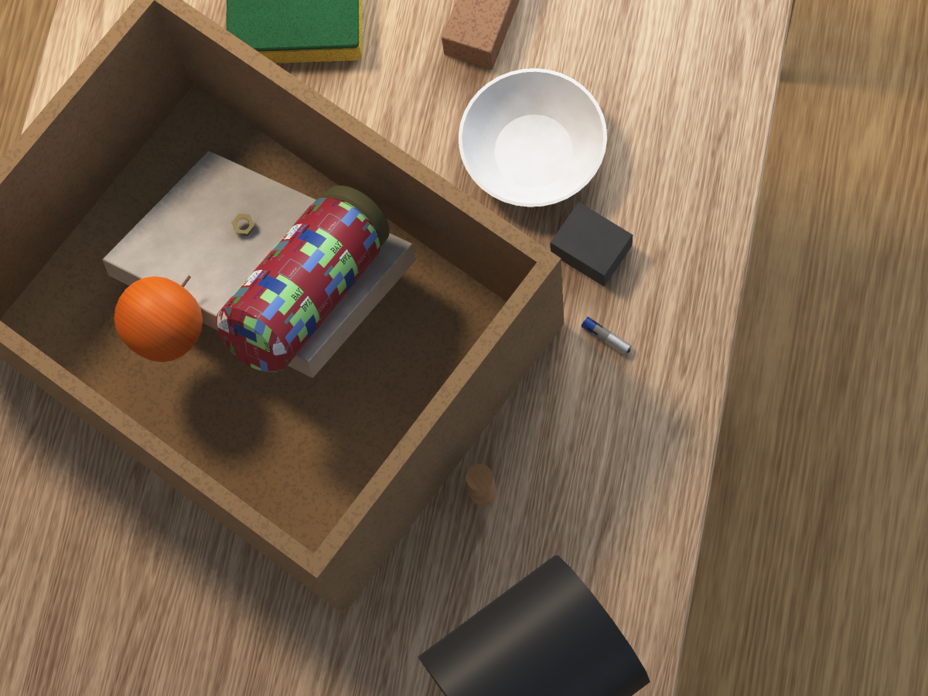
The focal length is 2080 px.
**Can you tell me whether the point at (x=847, y=581) or the point at (x=257, y=548) is closer to the camera?**
The point at (x=257, y=548)

**what depth is the block near (x=591, y=243) at
I need it in feet.**
5.6 feet

**Estimate the distance from the camera to the nut near (x=243, y=217). I need it in feet.**
5.5 feet

**the depth at the battery near (x=606, y=336) (feet)?**
5.6 feet

